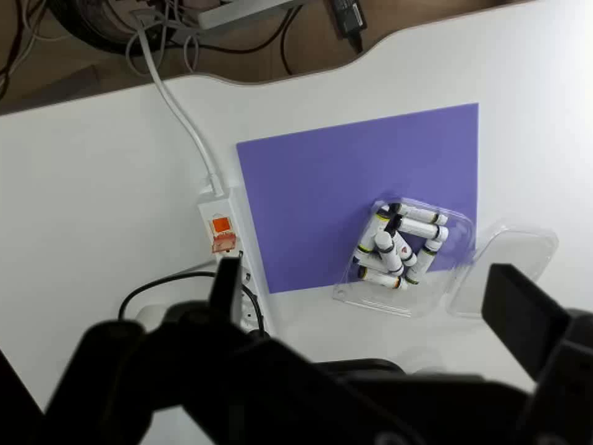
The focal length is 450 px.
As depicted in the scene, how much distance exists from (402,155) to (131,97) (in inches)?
14.66

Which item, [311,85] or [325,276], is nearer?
[311,85]

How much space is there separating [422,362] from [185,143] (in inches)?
22.27

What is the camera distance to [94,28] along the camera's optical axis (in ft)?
4.771

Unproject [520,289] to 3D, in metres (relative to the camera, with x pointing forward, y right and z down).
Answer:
(0.140, 0.068, 0.020)

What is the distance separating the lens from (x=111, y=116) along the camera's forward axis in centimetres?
59.7

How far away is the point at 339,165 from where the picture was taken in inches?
25.18

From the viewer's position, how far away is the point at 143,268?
712mm

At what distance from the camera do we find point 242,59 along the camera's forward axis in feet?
4.878

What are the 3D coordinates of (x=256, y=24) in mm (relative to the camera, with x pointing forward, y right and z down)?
(1442, -128, -631)

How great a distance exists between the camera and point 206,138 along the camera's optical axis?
615 mm

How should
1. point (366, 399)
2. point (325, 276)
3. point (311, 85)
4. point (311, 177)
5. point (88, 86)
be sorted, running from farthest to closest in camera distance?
1. point (88, 86)
2. point (325, 276)
3. point (311, 177)
4. point (311, 85)
5. point (366, 399)

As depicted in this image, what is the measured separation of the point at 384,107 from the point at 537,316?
1.666 ft

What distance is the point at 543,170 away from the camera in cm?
65.5

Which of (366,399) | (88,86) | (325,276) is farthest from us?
(88,86)

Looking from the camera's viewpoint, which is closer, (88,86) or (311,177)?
(311,177)

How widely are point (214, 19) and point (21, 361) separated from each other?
3.501 feet

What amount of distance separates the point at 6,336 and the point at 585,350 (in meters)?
0.891

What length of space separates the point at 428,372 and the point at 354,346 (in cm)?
15.0

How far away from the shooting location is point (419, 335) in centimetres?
79.6

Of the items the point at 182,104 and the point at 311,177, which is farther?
the point at 311,177

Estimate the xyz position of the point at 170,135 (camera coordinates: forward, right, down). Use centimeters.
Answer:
(61.3, -17.2, -11.8)

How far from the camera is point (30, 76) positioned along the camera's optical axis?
151.6cm
